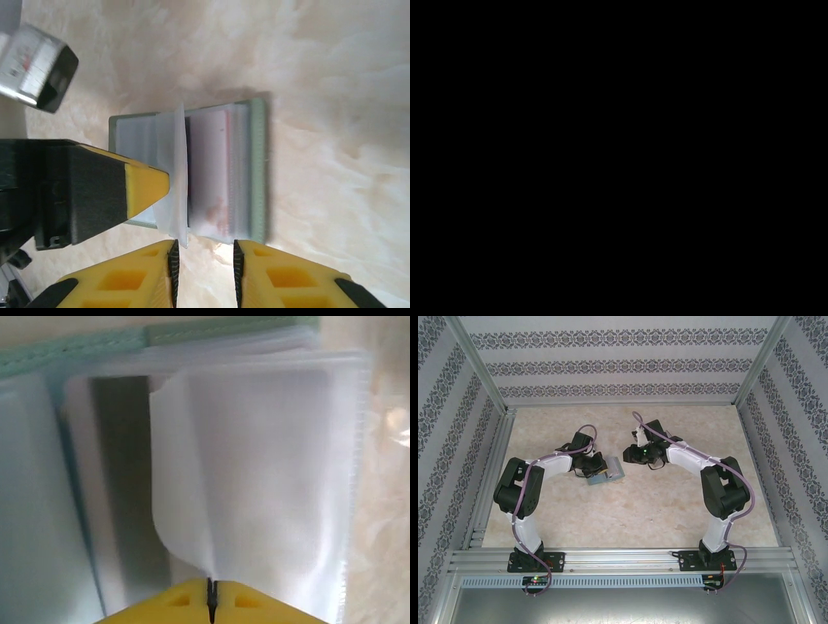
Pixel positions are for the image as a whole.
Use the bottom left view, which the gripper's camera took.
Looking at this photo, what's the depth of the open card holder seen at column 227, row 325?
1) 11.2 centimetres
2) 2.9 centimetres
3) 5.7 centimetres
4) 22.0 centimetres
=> 1
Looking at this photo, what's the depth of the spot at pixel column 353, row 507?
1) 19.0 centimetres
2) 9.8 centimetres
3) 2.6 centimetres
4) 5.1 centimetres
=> 1
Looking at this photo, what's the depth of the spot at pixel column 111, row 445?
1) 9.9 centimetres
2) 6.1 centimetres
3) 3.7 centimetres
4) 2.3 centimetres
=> 1
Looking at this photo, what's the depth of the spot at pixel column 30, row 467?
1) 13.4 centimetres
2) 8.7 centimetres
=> 2
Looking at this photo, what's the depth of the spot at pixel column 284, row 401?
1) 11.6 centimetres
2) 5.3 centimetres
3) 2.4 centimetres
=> 1
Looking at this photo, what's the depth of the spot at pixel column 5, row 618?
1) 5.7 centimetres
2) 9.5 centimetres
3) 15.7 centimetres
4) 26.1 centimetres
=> 2
